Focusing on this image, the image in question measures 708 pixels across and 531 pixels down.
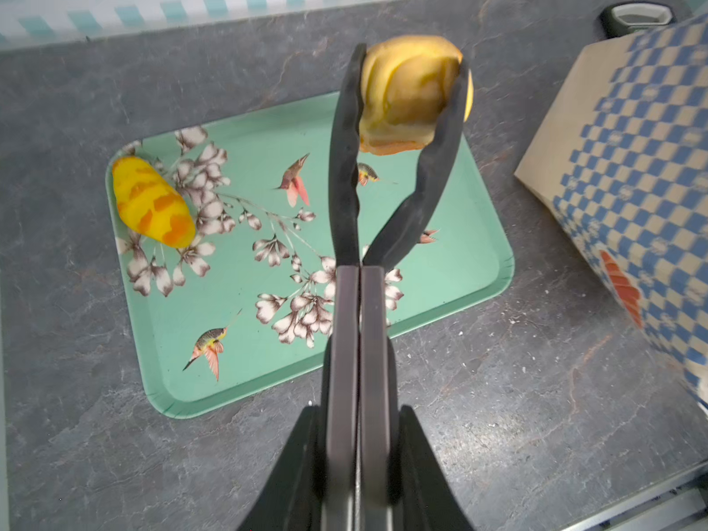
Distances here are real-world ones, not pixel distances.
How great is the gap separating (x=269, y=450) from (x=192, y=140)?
0.359 m

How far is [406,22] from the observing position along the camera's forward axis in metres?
0.452

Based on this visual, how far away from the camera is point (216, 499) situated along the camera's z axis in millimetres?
317

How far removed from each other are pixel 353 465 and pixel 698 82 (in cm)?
33.0

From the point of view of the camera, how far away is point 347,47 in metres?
0.433

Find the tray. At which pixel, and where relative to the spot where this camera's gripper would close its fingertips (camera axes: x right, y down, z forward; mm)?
[455,267], offset (131, -47, 288)

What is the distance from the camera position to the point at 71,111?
1.241 ft

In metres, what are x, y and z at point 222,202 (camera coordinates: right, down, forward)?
(-0.164, -0.074, 0.370)

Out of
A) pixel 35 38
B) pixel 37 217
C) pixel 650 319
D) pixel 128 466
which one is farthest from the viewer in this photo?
pixel 35 38

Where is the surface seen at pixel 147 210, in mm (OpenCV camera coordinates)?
(-223, -56, 321)

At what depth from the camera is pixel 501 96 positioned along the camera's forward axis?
444 millimetres

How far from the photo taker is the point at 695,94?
210mm

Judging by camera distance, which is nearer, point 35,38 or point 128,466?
point 128,466

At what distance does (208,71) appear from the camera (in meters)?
0.406

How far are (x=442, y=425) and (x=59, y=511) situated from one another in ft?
1.320

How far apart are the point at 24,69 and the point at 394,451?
60.7 cm

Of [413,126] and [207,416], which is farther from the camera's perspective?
[207,416]

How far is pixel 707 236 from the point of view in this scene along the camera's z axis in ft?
0.646
